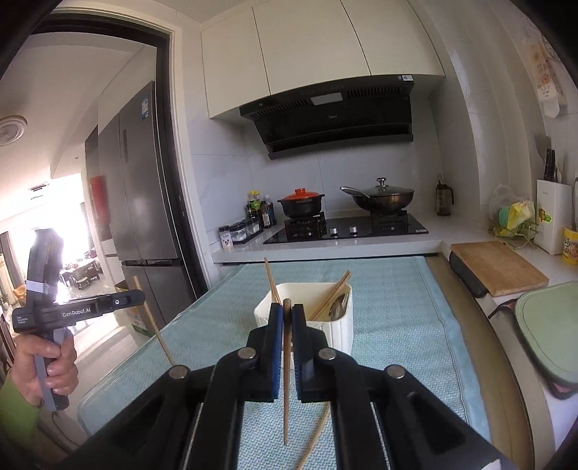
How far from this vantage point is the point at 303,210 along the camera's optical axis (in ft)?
3.59

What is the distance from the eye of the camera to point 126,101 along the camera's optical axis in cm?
89.9

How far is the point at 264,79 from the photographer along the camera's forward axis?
0.87 meters

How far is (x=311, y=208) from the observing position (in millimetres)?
1098

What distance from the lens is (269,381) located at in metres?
0.07

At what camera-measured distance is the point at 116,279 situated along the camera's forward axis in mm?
2114

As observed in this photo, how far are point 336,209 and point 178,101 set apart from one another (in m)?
1.10

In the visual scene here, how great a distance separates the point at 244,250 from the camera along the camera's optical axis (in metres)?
1.02

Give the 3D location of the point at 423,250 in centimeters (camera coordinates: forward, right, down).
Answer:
(71.4, 51.5, 0.2)

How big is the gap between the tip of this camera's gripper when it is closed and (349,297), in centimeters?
26.9

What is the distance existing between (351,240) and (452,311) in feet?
1.72

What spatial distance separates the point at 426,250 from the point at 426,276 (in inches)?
6.89

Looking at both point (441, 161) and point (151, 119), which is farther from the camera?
point (441, 161)

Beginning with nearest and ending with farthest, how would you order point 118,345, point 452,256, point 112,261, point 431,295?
1. point 431,295
2. point 452,256
3. point 118,345
4. point 112,261

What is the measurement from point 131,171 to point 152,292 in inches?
31.70

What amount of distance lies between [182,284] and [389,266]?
102.7 centimetres

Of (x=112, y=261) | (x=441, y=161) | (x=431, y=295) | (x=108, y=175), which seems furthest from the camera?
(x=112, y=261)

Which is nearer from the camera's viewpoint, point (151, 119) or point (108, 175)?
point (151, 119)

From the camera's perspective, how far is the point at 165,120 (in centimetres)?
82.0

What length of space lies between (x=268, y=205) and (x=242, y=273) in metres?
0.64

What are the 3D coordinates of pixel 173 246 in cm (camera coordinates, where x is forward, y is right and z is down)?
(106.9, -59.2, -2.2)

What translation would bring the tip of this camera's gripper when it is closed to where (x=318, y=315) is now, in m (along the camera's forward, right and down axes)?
(0.281, 0.061, 0.088)

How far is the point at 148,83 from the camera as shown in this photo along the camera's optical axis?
0.80 m

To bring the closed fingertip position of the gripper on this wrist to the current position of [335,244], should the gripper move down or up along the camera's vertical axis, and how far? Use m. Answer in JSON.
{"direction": "up", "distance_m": 0.057}

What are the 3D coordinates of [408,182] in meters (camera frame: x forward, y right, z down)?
(1.137, 0.731, -0.404)

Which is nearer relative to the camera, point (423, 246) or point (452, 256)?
point (452, 256)

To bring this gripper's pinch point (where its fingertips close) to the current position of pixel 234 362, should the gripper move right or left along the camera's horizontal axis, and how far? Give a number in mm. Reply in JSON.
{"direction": "left", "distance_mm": 20}
